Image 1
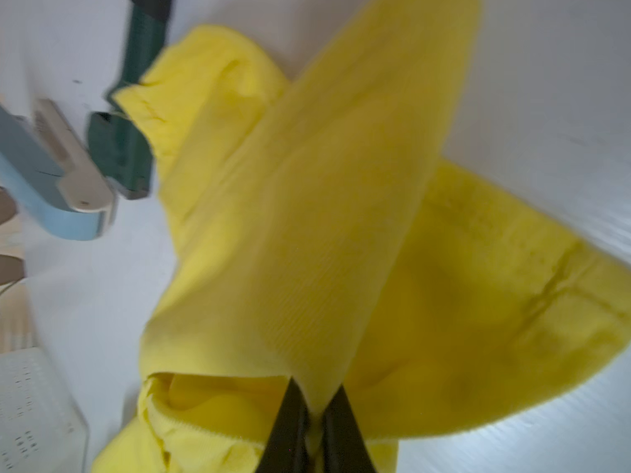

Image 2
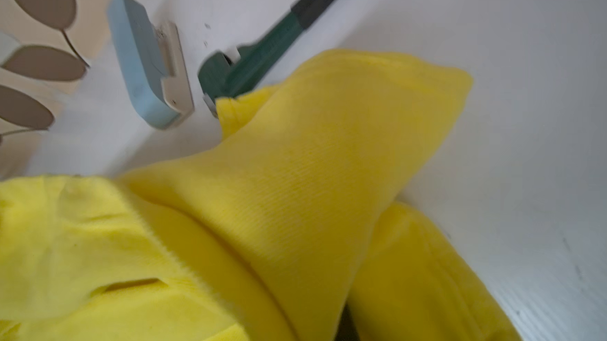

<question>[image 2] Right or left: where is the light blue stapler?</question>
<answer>Left.</answer>
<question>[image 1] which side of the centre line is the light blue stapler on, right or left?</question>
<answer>Left.</answer>
